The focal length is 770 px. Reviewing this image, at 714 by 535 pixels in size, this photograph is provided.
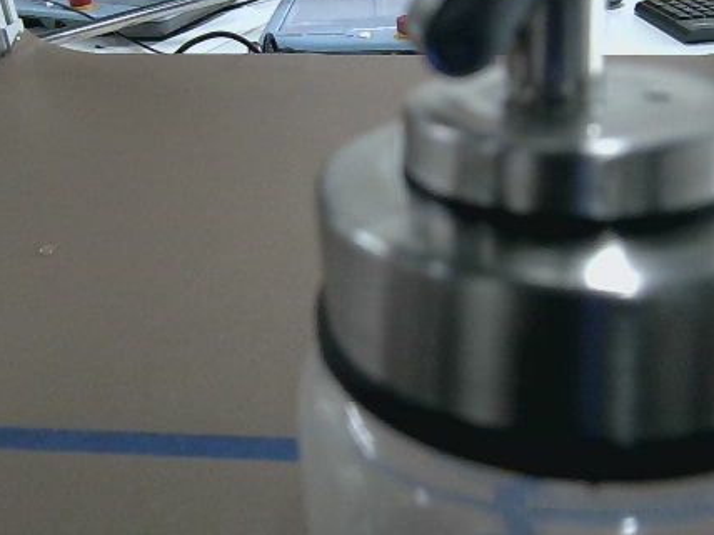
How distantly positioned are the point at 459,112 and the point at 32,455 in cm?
18.6

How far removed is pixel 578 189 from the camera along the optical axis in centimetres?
19.4

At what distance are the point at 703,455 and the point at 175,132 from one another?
0.373 m

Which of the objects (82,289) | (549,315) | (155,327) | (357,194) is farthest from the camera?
(82,289)

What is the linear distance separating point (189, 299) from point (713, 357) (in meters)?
0.219

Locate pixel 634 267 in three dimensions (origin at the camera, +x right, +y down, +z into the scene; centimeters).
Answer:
(7.0, 0.0, 19.2)

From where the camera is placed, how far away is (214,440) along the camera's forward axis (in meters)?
0.274

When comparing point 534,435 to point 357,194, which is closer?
point 534,435

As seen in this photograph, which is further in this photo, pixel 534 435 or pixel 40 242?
pixel 40 242

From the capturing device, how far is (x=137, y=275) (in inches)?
14.15

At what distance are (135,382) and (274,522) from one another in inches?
3.46

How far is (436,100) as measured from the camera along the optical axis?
0.706 feet

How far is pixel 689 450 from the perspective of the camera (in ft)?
0.688

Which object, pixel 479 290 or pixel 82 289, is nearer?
pixel 479 290

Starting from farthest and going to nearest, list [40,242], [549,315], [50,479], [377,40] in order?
[377,40]
[40,242]
[50,479]
[549,315]

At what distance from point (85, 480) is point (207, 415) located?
44mm

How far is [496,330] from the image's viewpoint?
184 millimetres

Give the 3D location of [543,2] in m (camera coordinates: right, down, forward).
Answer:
(0.048, -0.069, 0.194)

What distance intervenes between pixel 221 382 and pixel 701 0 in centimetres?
91.7

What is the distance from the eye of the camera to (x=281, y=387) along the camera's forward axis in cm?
29.4

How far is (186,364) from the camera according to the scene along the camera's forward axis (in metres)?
0.308

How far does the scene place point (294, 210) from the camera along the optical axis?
0.402 metres

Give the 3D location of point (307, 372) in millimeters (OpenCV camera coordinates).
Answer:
(-18, 39, 295)
